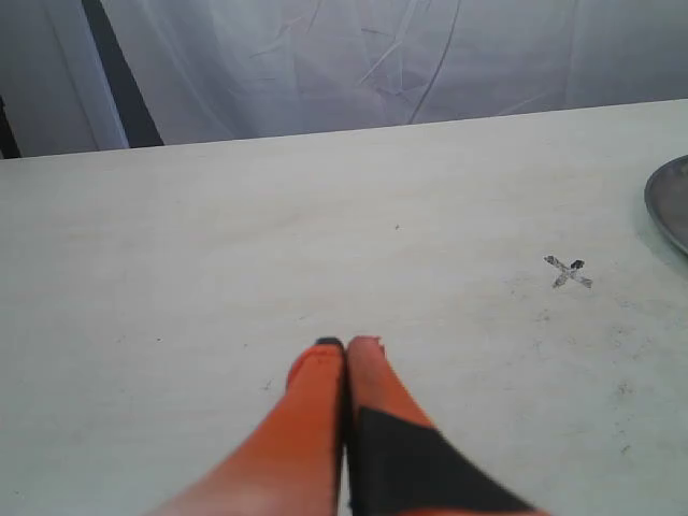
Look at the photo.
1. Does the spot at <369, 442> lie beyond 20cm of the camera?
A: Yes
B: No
B: No
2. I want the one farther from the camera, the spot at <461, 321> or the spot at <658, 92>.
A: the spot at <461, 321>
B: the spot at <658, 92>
B: the spot at <658, 92>
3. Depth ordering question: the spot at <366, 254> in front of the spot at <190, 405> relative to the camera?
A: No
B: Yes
A: No
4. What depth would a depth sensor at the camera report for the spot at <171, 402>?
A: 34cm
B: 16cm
A: 34cm
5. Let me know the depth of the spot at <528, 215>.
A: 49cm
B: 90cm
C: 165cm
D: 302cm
A: 49cm
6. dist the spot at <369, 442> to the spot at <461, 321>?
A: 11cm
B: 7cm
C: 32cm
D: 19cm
C: 32cm
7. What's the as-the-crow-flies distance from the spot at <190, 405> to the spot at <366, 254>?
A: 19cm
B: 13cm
A: 19cm
